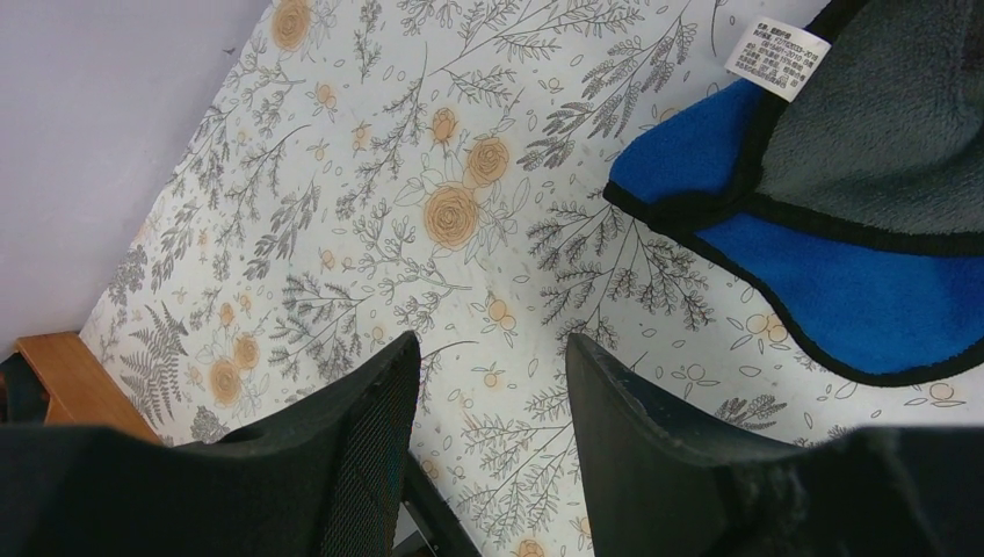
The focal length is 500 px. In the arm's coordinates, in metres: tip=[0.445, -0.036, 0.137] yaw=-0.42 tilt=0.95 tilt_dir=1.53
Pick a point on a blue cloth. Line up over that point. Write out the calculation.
Blue cloth: pixel (880, 310)
Going straight down, the gripper lands at: (612, 314)
Error right in the picture ≈ 0.111 m
Error up in the picture ≈ 0.006 m
Picture right, in the arm's axes = (cos(yaw), sin(yaw)) = (cos(-0.42), sin(-0.42)) = (0.913, -0.408)
Picture up, in the arm's axes = (-sin(yaw), cos(yaw)) = (0.408, 0.913)
Move = error right × picture right + error up × picture up = 0.111 × (0.913, -0.408) + 0.006 × (0.408, 0.913) = (0.104, -0.040) m
Target = tip + move = (0.445, -0.036) + (0.104, -0.040) = (0.549, -0.076) m
Length of the move = √(0.104² + (-0.040)²) = 0.111 m
Lined up to begin with (within 0.02 m)? 0.111 ≥ 0.02, so no
